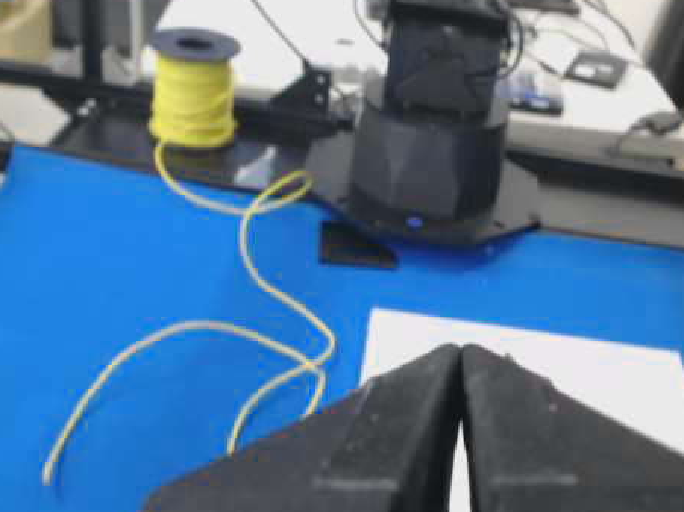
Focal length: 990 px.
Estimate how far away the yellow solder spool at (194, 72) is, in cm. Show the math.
Actual span ≈ 10.0 cm
Edges: (194, 28), (194, 150)
Apparent span = 150 - 28 = 122 px
Depth = focal length × actual span / apparent span = 990 × 10.0 / 122 = 81.1 cm
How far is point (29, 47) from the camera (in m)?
2.705
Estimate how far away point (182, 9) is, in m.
1.220
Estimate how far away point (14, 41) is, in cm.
260.3
